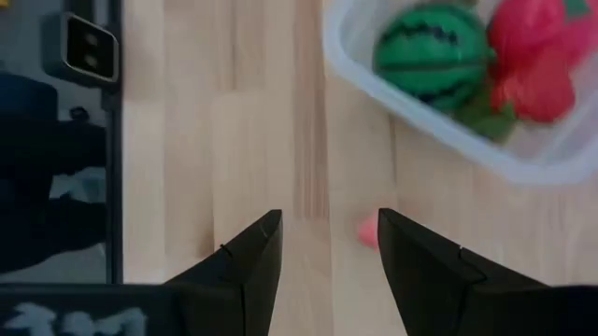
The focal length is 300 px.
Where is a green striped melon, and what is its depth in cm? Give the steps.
Position in the image: (433, 51)
Opposite edges: (389, 23), (485, 76)
Size in the image = sqrt((485 - 389)^2 + (76 - 23)^2) = 110 px
True size: about 5.4 cm
Depth = focal length * true size / size in the image = 300 * 5.4 / 110 = 14.7 cm
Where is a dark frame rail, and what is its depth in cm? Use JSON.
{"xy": [115, 177], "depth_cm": 25.3}
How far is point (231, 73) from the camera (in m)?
0.228
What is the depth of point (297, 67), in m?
0.214
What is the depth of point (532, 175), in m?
0.104
